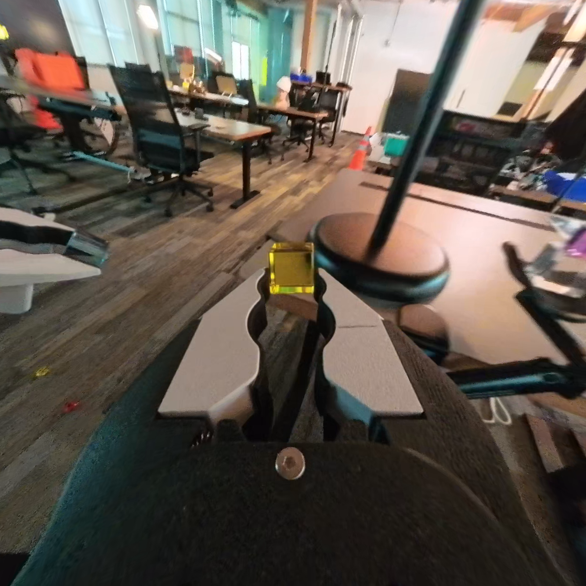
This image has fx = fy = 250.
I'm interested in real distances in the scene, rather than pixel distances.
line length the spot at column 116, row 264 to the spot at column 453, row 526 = 201.8 cm
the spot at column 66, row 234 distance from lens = 19.8 cm
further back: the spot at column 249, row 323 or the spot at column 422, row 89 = the spot at column 422, row 89
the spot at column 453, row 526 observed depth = 4.2 cm
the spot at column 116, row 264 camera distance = 164.3 cm
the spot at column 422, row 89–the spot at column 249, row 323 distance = 228.8 cm
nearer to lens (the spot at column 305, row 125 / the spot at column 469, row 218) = the spot at column 469, row 218
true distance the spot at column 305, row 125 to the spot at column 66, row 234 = 549.8 cm
